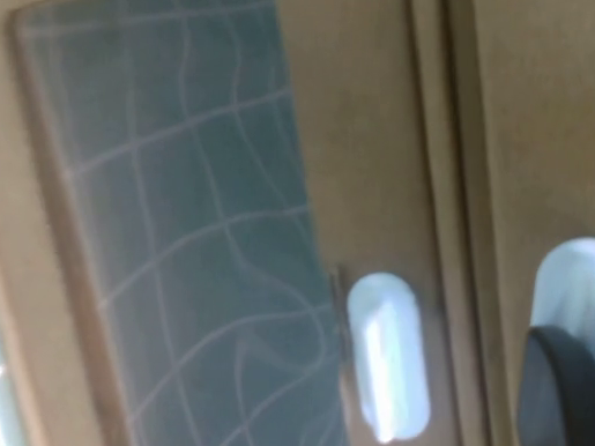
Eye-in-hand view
> Could you estimate how far the spot at pixel x=569, y=370 is from the camera? No need to be exact. Spell it out.
Four inches.
> Could you estimate how far the spot at pixel x=549, y=387 is from the camera? No need to be exact. Spell it out.
Four inches.
> Could you estimate how far the spot at pixel x=544, y=365 is from the camera? No need to be exact. Spell it out.
Four inches.
